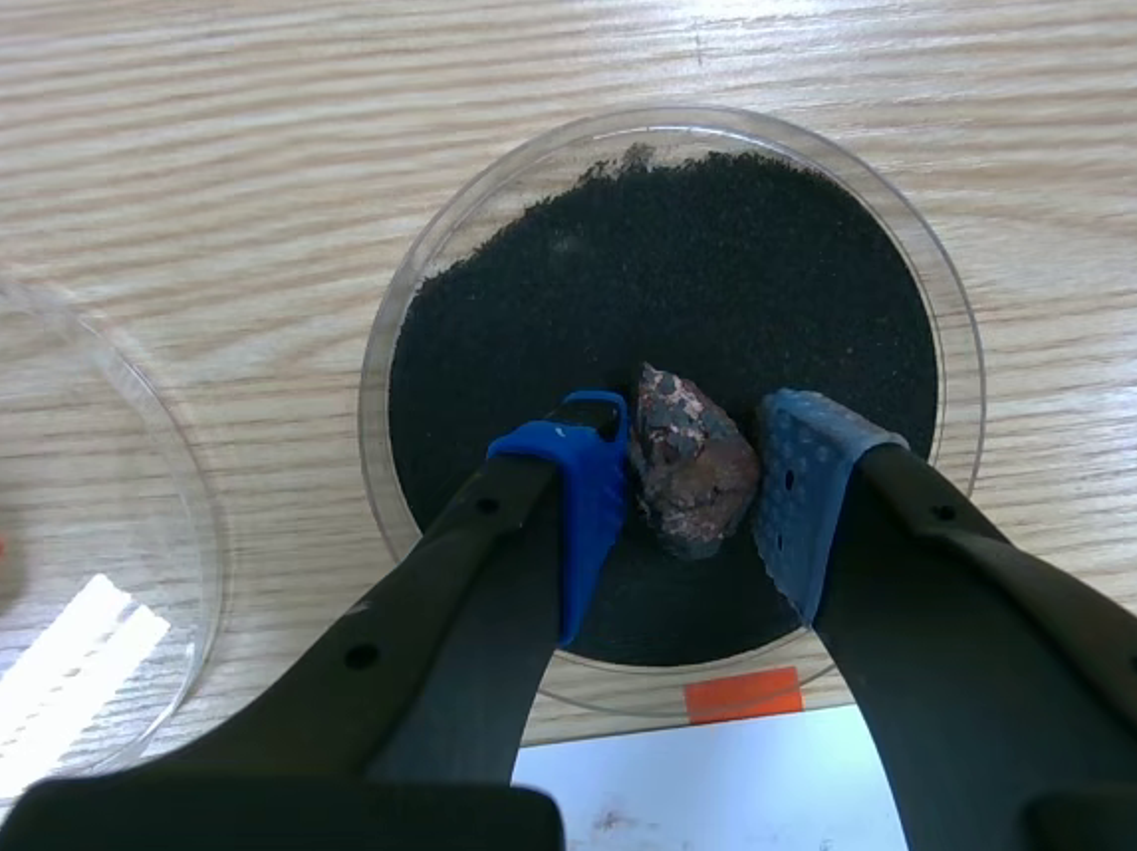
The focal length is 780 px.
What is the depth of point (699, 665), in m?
0.136
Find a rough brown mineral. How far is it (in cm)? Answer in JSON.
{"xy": [697, 469], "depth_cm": 13.5}
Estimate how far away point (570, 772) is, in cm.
14.0
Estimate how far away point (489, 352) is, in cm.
12.0
